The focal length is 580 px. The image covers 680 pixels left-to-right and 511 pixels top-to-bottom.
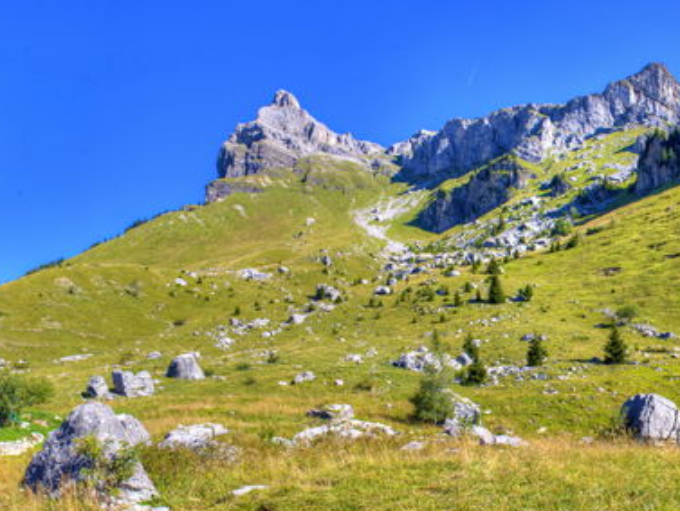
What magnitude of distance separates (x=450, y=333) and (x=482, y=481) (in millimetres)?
59032

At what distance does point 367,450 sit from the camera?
1979 cm

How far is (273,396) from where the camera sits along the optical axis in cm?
4437

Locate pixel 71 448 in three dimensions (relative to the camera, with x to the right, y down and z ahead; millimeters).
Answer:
(-6468, 5014, 16866)

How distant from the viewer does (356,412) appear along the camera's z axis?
34.9 m

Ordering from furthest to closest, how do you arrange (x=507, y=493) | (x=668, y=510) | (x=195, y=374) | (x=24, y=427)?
(x=195, y=374)
(x=24, y=427)
(x=507, y=493)
(x=668, y=510)

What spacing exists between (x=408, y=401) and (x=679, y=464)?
24.8 m

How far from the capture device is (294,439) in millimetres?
22161

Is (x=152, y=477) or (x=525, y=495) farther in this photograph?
(x=152, y=477)

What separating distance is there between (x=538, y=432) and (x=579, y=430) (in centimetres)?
258

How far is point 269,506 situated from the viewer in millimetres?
13536

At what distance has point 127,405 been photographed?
44.5 metres

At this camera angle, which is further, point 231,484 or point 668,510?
point 231,484

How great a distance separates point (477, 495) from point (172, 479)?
336 inches

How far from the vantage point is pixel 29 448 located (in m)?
28.1

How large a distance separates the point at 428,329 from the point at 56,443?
6288 cm

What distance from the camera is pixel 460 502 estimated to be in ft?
40.0

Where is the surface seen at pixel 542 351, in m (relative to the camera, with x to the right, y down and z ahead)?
(19.75, 9.35, 52.40)

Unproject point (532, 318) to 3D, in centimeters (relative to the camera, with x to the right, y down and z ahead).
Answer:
(2694, 887, 7497)

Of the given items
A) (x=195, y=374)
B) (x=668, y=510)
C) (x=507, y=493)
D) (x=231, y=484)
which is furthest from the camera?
(x=195, y=374)

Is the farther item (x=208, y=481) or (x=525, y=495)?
(x=208, y=481)

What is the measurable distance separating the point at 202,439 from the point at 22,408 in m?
28.0

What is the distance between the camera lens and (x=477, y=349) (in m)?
57.3
